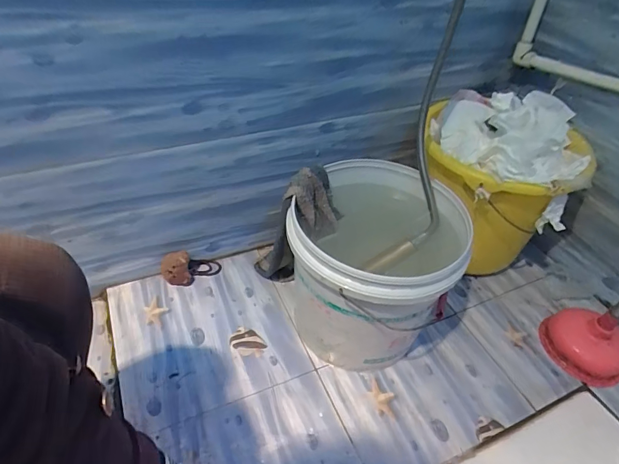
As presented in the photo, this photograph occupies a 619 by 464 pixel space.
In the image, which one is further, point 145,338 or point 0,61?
point 145,338

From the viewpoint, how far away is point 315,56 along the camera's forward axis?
67.2 cm

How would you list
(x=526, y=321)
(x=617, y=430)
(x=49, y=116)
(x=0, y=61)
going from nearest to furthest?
(x=0, y=61), (x=49, y=116), (x=617, y=430), (x=526, y=321)

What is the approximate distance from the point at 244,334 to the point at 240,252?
0.194m

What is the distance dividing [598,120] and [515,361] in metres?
0.461

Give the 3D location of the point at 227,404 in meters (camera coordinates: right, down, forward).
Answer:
(-0.128, 0.271, 0.647)

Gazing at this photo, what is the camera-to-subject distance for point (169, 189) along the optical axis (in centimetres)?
71.2

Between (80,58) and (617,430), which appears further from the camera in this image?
(617,430)

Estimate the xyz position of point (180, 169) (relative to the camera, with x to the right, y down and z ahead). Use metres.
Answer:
(-0.217, -0.105, 0.695)

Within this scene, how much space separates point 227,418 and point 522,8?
2.948 feet

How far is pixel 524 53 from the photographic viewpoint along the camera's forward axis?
824 mm

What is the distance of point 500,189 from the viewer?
0.671 meters

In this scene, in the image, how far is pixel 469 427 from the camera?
2.135 feet

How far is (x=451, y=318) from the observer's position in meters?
0.796

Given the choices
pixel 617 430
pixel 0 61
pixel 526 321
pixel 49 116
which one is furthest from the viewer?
pixel 526 321

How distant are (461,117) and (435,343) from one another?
0.416 metres

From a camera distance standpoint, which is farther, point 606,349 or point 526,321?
point 526,321

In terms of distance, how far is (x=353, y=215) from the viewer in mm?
668

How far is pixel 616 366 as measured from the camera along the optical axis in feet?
2.322

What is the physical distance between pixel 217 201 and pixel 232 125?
0.153 meters

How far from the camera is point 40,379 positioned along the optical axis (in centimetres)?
24.5

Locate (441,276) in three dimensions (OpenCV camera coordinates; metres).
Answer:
(0.170, 0.057, 0.532)

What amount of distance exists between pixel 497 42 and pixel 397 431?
731 mm
